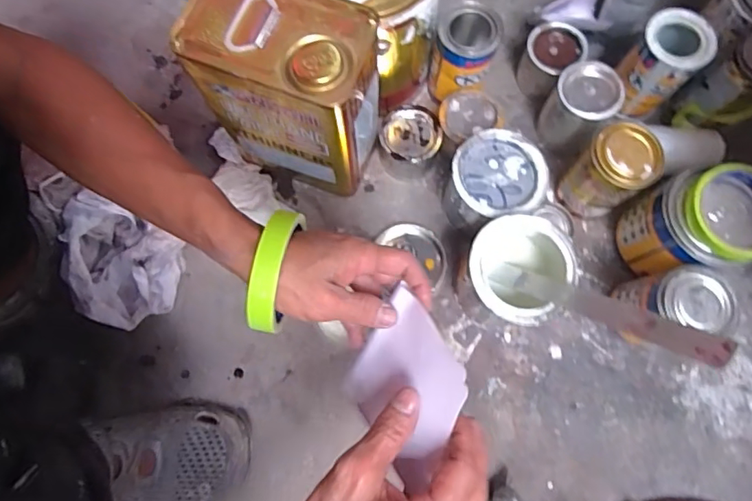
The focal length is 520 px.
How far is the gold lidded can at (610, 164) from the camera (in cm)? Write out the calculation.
Edge pixels: (558, 200), (657, 138)
Real size ≈ 13.1 cm
Apparent size = √((657 - 558)² + (200 - 138)²) = 117 px
Depth = focal length · real size / apparent size = 520 · 13.1 / 117 = 58.2 cm
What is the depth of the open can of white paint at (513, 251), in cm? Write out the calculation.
Edge pixels: (458, 278), (577, 278)
Real size ≈ 12.9 cm
Apparent size = 577 - 458 = 119 px
Depth = focal length · real size / apparent size = 520 · 12.9 / 119 = 56.4 cm
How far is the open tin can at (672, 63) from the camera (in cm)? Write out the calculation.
Edge pixels: (620, 113), (712, 28)
Real size ≈ 15.0 cm
Apparent size = √((712 - 620)² + (113 - 28)²) = 125 px
Depth = focal length · real size / apparent size = 520 · 15.0 / 125 = 62.4 cm
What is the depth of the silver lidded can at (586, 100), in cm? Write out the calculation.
Edge pixels: (537, 138), (617, 73)
Real size ≈ 12.5 cm
Apparent size = √((617 - 537)² + (138 - 73)²) = 103 px
Depth = focal length · real size / apparent size = 520 · 12.5 / 103 = 63.1 cm
